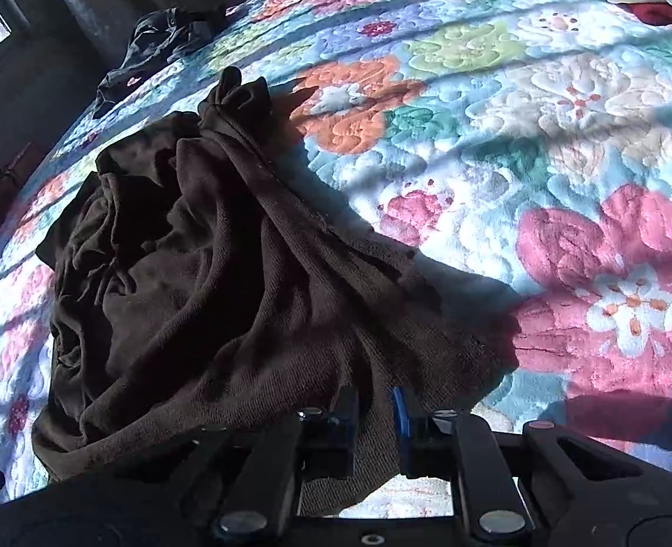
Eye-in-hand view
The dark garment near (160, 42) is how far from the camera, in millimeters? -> The range from the camera to the dark garment near (160, 42) is 789 millimeters.
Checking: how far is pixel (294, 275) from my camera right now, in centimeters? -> In this image, the depth of pixel (294, 275) is roughly 26.0 centimeters.
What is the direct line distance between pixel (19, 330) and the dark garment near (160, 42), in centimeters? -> The real-world distance between pixel (19, 330) and the dark garment near (160, 42) is approximately 66.2 centimeters.
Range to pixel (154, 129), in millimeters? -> The range from the camera to pixel (154, 129) is 394 millimeters.
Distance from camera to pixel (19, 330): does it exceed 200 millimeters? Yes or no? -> Yes
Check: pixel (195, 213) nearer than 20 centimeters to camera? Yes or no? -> No
